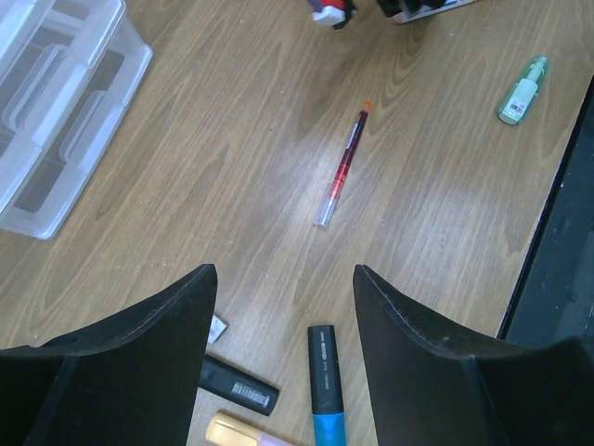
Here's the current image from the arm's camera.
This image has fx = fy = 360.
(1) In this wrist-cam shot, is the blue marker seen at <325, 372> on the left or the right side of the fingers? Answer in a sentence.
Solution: To bring the tool in line with the blue marker seen at <325, 372>, nudge it right.
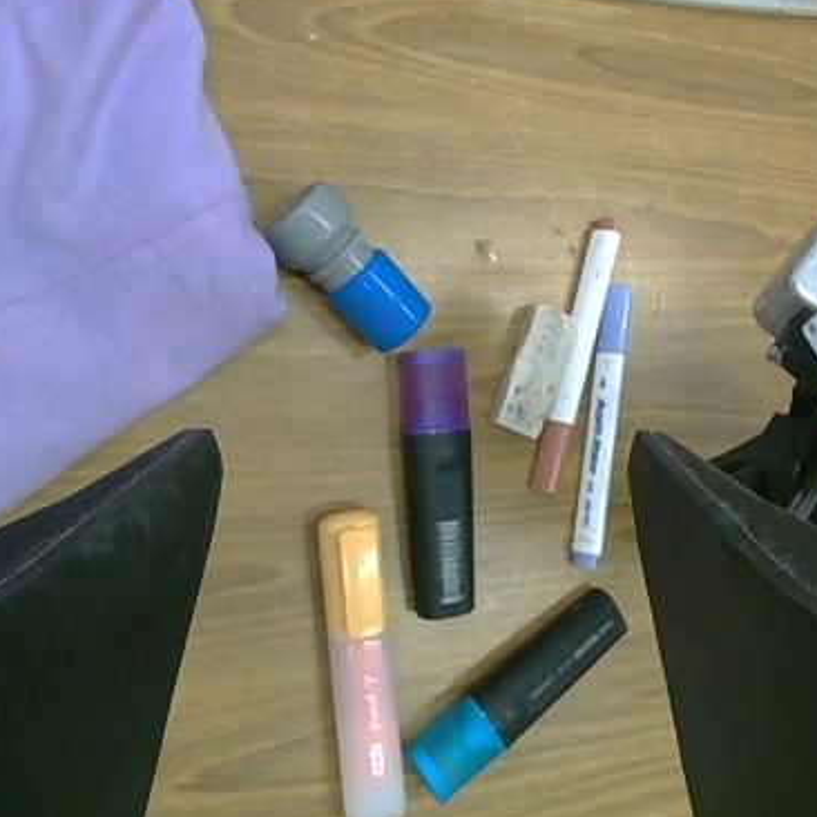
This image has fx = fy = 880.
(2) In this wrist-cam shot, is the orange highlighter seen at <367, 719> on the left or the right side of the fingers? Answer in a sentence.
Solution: To bring the tool in line with the orange highlighter seen at <367, 719>, nudge it left.
